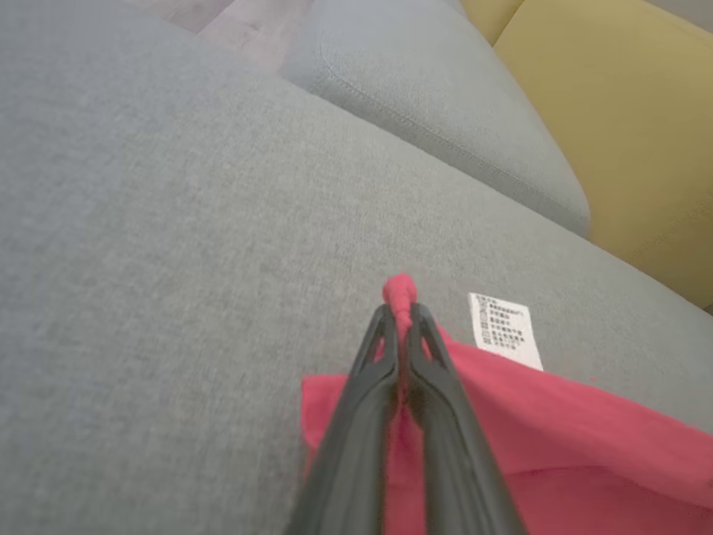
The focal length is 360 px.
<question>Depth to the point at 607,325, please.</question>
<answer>257mm</answer>
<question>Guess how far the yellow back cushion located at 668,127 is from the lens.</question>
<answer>578mm</answer>
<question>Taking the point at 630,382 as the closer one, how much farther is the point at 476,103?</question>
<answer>339mm</answer>
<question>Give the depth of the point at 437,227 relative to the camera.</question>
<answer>241mm</answer>
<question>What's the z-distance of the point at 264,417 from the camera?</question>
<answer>123mm</answer>
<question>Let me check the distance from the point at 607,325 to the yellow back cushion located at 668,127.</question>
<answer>563mm</answer>
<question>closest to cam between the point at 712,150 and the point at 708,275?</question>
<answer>The point at 712,150</answer>
